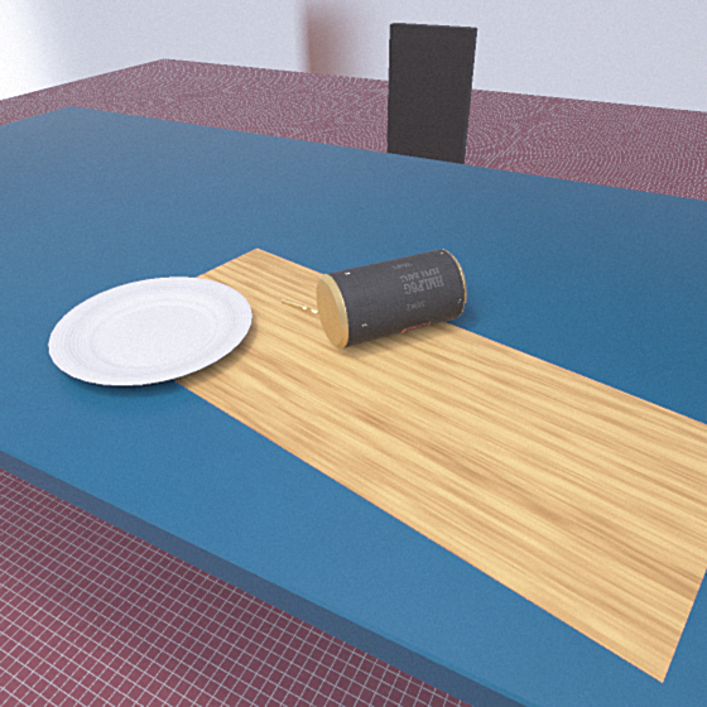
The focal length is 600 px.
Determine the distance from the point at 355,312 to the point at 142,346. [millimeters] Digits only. 195
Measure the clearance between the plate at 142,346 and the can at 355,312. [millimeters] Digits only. 61
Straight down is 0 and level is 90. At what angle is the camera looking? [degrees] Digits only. 54
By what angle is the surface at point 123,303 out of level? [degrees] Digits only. 18
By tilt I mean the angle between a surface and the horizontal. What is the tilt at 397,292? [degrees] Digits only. 51
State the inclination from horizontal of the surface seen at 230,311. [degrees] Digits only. 12
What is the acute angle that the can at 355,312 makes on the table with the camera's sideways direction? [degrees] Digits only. 24
